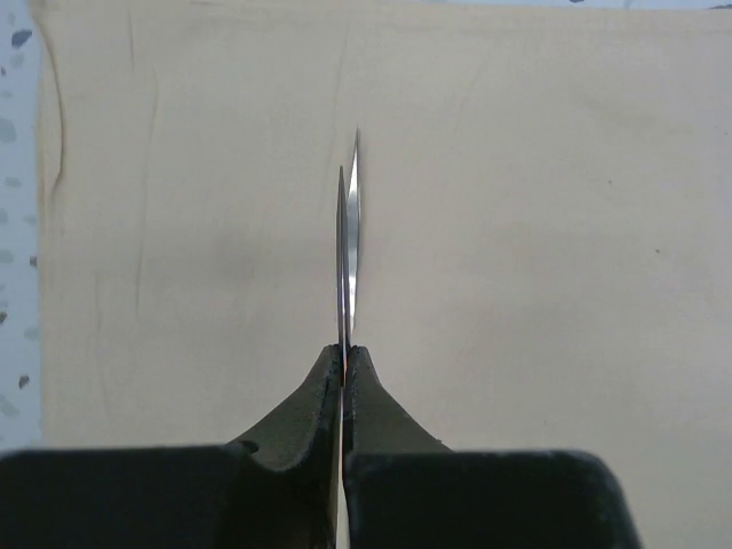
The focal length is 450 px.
distance the surface at (148, 221) and the spot at (349, 230)
In centimetres, please. Round it. Answer in JSON. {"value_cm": 14}
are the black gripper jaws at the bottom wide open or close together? The jaws are close together.
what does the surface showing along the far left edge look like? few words pale with grey speckles
How far does the camera sit from the surface at (148, 221) (centimetres)? Round it. Answer in JSON. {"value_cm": 30}
What's the depth of the surface at (223, 154) in this frame (centimetres)? Round it. Answer in JSON. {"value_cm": 29}
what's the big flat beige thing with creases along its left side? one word cloth
